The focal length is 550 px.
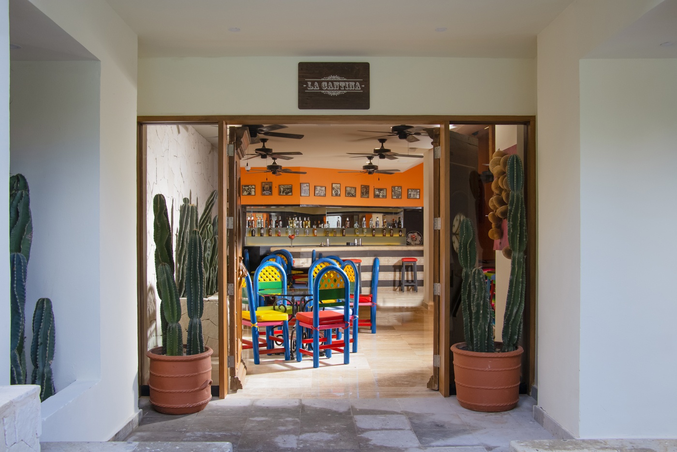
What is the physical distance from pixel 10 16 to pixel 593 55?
295 centimetres

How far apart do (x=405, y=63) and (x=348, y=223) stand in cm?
911

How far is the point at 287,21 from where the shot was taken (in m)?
3.42

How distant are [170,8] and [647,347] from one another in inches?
132

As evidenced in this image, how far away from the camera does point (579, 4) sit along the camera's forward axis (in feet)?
10.2

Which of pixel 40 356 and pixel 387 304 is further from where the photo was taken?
pixel 387 304

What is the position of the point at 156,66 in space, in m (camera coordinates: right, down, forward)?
(-1.36, -1.20, 4.09)

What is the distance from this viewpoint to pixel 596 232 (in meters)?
3.05

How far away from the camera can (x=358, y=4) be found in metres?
3.17

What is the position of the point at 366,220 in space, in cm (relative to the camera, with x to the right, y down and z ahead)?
(69, -12, 1330)

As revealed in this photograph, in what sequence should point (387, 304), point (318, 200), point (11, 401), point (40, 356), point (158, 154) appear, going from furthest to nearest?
point (318, 200) > point (387, 304) > point (158, 154) > point (40, 356) > point (11, 401)

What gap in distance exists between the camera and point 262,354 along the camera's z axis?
5.82 m

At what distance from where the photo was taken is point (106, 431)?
309cm

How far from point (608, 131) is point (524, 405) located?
6.65 feet

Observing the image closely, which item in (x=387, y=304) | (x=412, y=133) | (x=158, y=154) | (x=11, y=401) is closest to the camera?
(x=11, y=401)

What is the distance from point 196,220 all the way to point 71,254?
1.57 metres

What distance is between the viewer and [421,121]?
4.13 meters

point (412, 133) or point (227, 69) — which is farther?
point (412, 133)

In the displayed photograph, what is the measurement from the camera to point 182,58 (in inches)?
162

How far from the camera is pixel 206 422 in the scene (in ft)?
11.8

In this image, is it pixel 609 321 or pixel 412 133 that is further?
pixel 412 133

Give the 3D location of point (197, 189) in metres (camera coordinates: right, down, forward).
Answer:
(-1.94, -0.49, 7.48)

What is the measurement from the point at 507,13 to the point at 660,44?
2.83 ft
